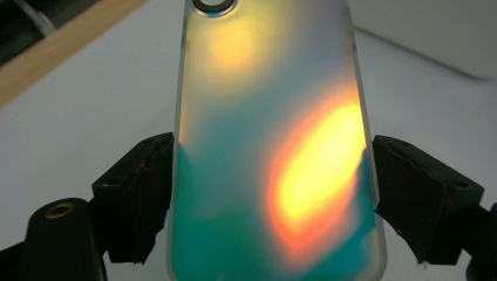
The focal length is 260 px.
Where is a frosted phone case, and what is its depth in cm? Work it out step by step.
Pixel: (274, 221)
Opposite edges: (178, 140), (366, 140)
Apparent span = 366 - 178 = 188 px
Actual span ≈ 6.5 cm
Depth = focal length · actual span / apparent span = 260 · 6.5 / 188 = 9.0 cm
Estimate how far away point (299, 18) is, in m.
0.099
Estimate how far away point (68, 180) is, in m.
0.213
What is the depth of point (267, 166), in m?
0.086
